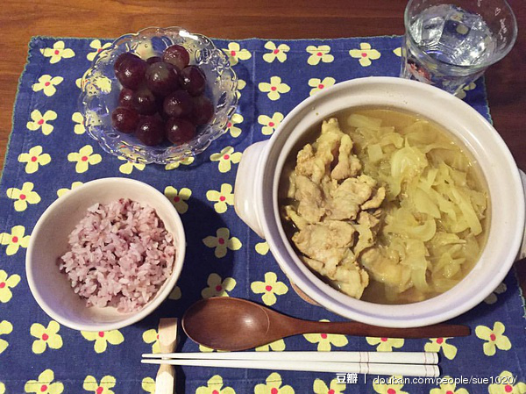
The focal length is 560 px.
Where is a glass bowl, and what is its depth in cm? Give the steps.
Pixel: (110, 90)
Edge pixels: (81, 113), (234, 73)
Apparent size = √((234 - 81)² + (113 - 73)²) = 158 px
Physical size ≈ 13.4 cm
Distance = focal length · physical size / apparent size = 560 · 13.4 / 158 = 47.5 cm
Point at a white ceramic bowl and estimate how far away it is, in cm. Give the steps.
Pixel: (57, 245)
Edge pixels: (43, 308), (148, 185)
Apparent size = √((148 - 43)² + (308 - 185)²) = 162 px
Physical size ≈ 11.7 cm
Distance = focal length · physical size / apparent size = 560 · 11.7 / 162 = 40.4 cm
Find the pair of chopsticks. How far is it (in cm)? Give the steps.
Pixel: (309, 361)
Edge pixels: (144, 359), (436, 364)
Apparent size = √((436 - 144)² + (364 - 359)²) = 292 px
Physical size ≈ 21.1 cm
Distance = focal length · physical size / apparent size = 560 · 21.1 / 292 = 40.5 cm
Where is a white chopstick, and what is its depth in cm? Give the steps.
Pixel: (309, 367)
Edge pixels: (141, 361), (438, 369)
Apparent size = √((438 - 141)² + (369 - 361)²) = 297 px
Physical size ≈ 21.4 cm
Distance = focal length · physical size / apparent size = 560 · 21.4 / 297 = 40.4 cm
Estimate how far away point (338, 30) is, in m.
0.523
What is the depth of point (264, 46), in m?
0.514
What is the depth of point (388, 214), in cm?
39.9
